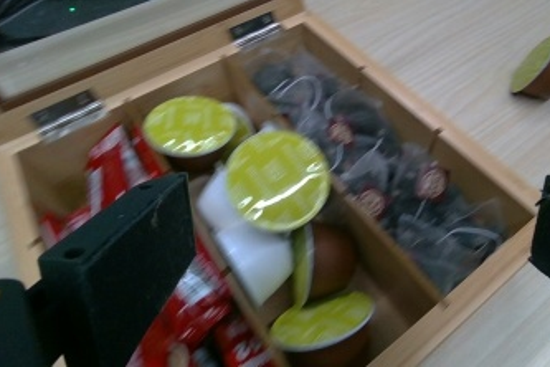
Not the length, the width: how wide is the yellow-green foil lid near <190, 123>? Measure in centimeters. The yellow-green foil lid near <190, 123> is roughly 5.3 cm across.
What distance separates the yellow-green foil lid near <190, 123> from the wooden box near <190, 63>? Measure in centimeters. In the real scene, the yellow-green foil lid near <190, 123> and the wooden box near <190, 63> are separated by 5.2 cm, point to point.
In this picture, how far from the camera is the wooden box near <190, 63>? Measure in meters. The camera sees the wooden box near <190, 63> at a depth of 0.246 m.
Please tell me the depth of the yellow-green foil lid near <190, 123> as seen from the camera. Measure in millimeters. The yellow-green foil lid near <190, 123> is at a depth of 222 mm.
